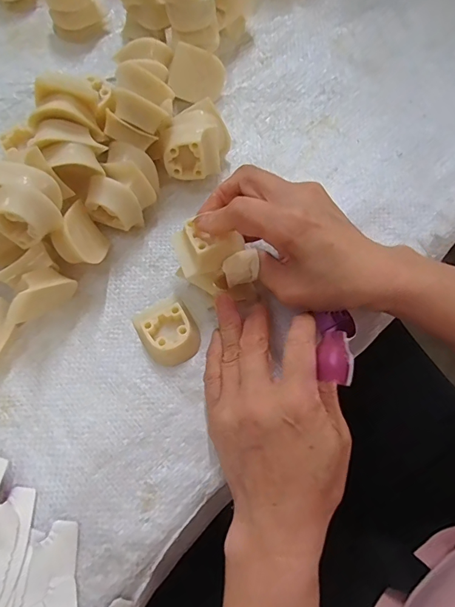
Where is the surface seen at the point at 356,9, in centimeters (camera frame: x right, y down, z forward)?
(12.2, -27.7, 39.3)

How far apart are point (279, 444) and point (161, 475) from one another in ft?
0.295

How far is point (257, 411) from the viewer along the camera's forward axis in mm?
225

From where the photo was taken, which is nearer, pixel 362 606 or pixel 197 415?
pixel 197 415

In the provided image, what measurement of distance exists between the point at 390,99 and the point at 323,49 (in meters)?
0.077

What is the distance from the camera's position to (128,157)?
0.297 metres

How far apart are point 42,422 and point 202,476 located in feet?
0.370

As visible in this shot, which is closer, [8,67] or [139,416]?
[139,416]

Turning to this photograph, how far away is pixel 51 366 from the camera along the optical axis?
11.39 inches

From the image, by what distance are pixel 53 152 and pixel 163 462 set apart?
21.5cm

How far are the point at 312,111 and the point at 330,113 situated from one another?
16 millimetres

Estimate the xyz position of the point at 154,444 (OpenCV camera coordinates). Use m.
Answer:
(-0.048, 0.092, 0.273)

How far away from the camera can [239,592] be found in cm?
22.3

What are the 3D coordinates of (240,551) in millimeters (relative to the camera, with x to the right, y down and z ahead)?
(7, 136, 228)

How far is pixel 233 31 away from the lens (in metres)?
0.394

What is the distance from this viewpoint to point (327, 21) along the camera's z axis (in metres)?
0.390

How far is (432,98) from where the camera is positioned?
14.17 inches

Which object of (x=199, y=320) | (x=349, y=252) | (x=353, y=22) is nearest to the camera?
(x=349, y=252)

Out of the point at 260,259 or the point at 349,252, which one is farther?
the point at 260,259

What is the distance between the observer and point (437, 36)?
378 mm

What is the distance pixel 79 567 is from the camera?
0.247 metres

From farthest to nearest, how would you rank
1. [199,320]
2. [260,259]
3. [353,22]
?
1. [353,22]
2. [199,320]
3. [260,259]

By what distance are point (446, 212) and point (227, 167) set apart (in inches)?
7.01
